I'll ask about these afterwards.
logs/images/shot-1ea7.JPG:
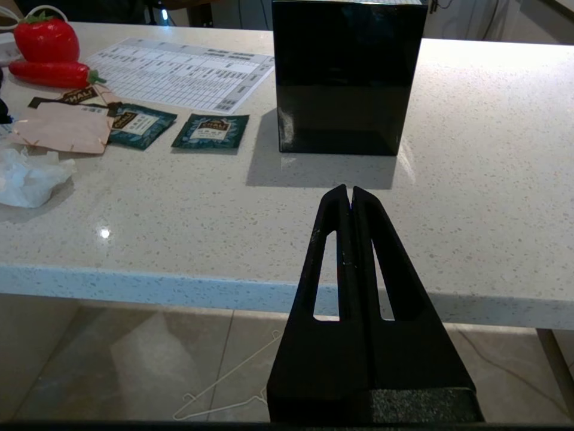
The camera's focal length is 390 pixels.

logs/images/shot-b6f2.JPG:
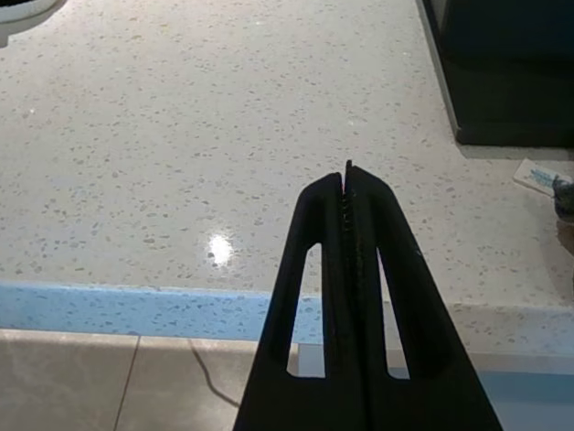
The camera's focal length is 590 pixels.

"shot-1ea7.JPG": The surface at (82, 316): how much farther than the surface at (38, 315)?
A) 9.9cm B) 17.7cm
B) 17.7cm
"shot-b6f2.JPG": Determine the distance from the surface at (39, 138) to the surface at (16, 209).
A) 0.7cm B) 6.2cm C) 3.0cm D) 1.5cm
B) 6.2cm
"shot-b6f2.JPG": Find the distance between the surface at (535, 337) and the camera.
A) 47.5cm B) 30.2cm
B) 30.2cm
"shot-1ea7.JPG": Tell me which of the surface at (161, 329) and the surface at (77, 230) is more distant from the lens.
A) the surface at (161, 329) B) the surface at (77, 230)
A) the surface at (161, 329)
